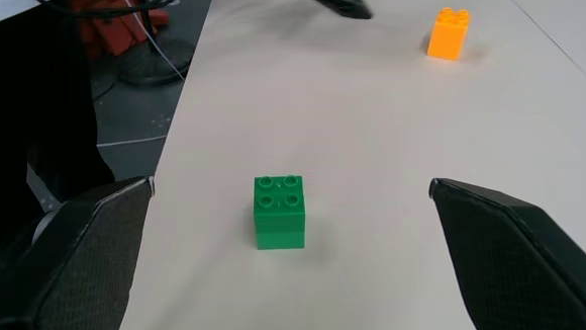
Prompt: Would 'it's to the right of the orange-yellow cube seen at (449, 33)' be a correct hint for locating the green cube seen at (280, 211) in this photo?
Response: no

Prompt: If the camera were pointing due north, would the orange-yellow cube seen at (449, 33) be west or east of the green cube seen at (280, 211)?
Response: east

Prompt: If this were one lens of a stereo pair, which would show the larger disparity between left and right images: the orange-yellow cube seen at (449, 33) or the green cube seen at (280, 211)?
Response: the green cube

